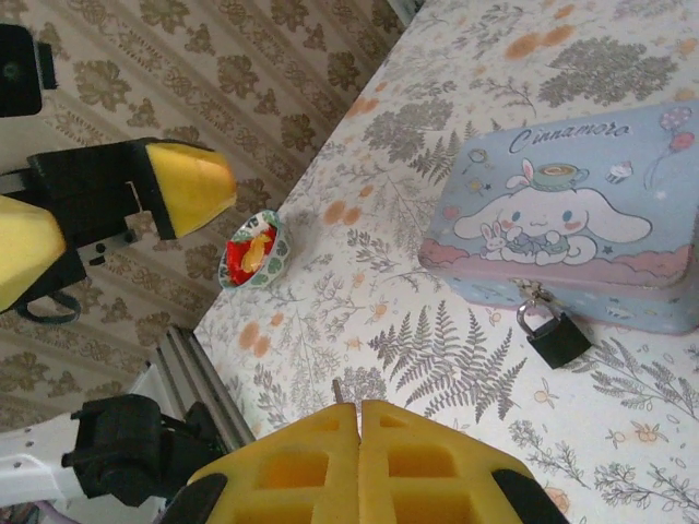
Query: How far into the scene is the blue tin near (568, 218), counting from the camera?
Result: About 0.270 m.
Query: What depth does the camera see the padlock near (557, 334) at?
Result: About 0.288 m.
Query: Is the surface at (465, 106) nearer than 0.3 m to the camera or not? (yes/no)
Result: No.
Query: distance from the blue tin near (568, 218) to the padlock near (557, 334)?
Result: About 0.079 m.
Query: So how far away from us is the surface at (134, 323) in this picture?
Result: About 0.707 m.
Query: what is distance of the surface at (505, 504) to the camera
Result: About 0.055 m.
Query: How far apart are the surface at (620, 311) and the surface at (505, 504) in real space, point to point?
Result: About 0.256 m.
